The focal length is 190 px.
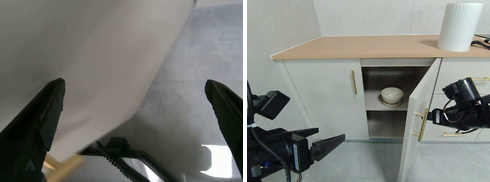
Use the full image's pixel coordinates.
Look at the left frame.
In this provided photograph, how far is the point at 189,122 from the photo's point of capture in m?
0.667

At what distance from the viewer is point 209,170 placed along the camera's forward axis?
25.74 inches

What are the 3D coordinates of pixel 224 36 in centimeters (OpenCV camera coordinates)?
(35.8, -19.1, 64.1)

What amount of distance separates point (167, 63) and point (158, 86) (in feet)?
0.299

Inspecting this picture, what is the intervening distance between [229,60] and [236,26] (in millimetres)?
118

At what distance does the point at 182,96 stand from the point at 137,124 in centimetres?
19.9

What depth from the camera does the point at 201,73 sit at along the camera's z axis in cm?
65.9

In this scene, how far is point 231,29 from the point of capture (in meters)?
0.635

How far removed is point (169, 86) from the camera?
0.691 metres

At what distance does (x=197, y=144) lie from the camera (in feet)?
2.166

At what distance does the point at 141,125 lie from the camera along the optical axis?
0.721 meters

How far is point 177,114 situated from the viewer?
67.9 cm

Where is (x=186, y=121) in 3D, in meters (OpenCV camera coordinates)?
(0.235, 0.109, 0.670)

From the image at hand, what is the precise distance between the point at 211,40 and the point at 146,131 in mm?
409

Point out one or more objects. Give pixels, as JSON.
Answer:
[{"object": "handle", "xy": [64, 163]}]
